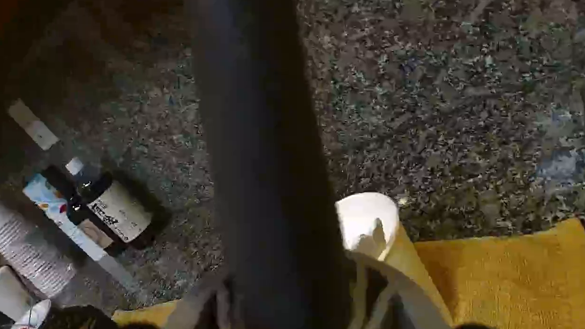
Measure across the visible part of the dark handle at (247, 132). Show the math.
True size ≈ 2.1 cm
Edges: (206, 140), (315, 119)
Size in pixels = √((315 − 206)² + (140 − 119)²) = 111 px
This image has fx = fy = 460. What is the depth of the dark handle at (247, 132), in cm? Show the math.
Distance = focal length × true size / size in pixels = 460 × 2.1 / 111 = 8.7 cm
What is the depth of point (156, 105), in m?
0.723
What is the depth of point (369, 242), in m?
0.274
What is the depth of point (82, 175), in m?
0.792
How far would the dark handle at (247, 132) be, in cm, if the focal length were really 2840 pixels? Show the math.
Distance = focal length × true size / size in pixels = 2840 × 2.1 / 111 = 53.7 cm
